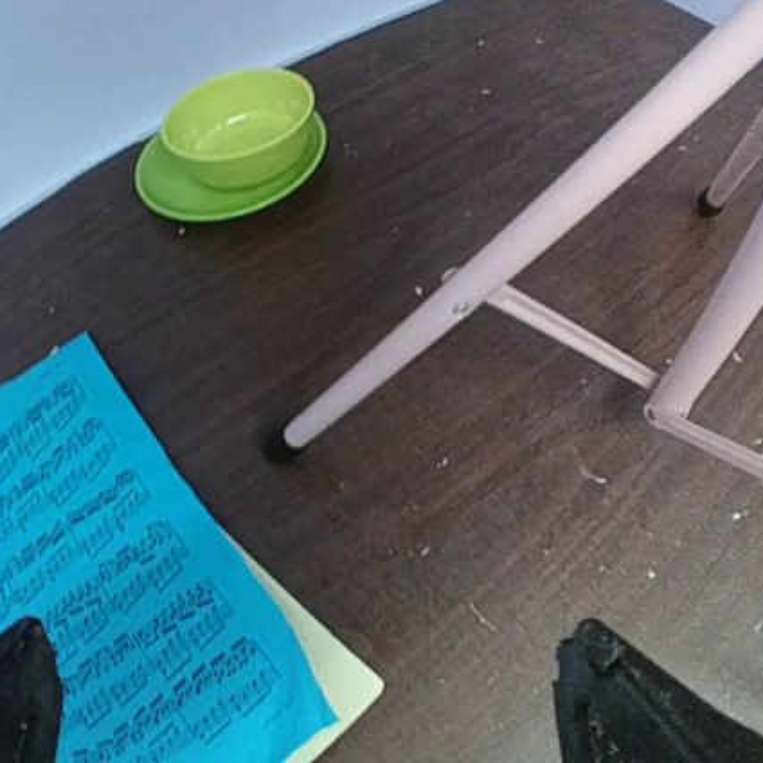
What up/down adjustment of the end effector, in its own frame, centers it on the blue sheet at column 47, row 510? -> down 0.135 m
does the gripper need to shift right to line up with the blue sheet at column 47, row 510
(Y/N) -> N
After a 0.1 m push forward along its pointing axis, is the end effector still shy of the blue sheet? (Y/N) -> Y
